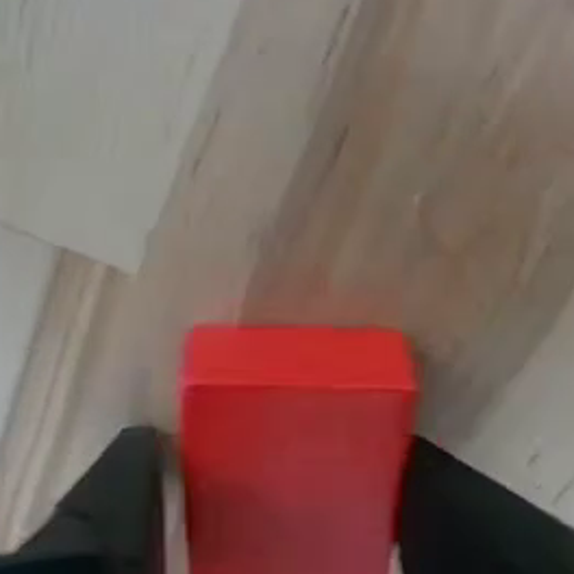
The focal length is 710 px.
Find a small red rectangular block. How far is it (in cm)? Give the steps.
Location: (298, 394)
Edge pixels: (188, 501), (397, 504)
Size in pixels = √((397 − 188)² + (504 − 501)²) = 209 px
Real size ≈ 2.8 cm
Depth = focal length × real size / size in pixels = 710 × 2.8 / 209 = 9.5 cm
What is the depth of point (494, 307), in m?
0.10
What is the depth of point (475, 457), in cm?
11.1
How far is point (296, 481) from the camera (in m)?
0.09
